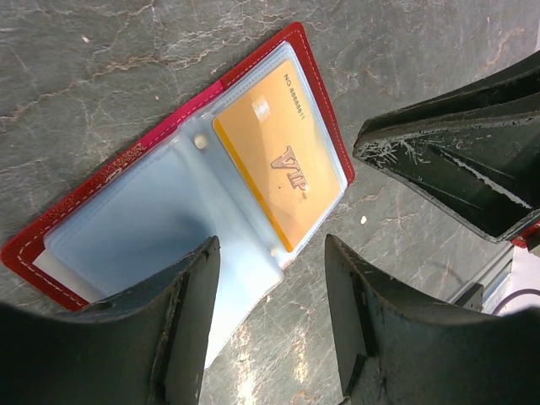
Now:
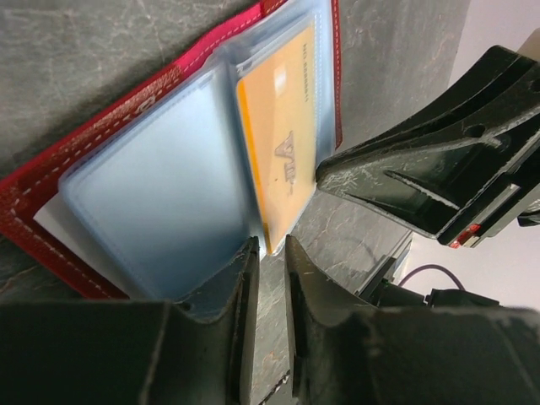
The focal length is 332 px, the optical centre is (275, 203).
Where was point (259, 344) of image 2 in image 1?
[282, 384]
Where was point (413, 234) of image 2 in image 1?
[513, 253]
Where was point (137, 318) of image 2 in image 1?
on the gripper
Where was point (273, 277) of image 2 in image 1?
[287, 320]
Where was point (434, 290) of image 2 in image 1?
hidden
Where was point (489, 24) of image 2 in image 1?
out of view
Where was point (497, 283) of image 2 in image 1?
out of view
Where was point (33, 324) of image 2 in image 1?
on the gripper
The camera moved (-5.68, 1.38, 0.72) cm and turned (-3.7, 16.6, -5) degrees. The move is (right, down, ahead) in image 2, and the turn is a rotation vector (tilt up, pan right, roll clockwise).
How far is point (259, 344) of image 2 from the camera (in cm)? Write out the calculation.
Match in image 1: (282, 384)
Lens distortion: small
With the camera's turn undone = (282, 384) rotated by (3.7, -16.6, 5) degrees = (170, 360)
Parallax in x = 170 − 259 = -89 px
Pixels from centre = 170 − 275 = -105 px
Depth = (focal length × move right − pixels from centre × move ahead) / parallax = (332 × (-5.68) − (-105) × 0.72) / (-89) = (-1885.76 − (-75.6)) / (-89) = -1810.16 / (-89) = 20.3 cm
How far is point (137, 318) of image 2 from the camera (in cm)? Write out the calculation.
Match in image 1: it moves with the camera, so can't triangulate
Estimated depth ≈ 3.4 cm
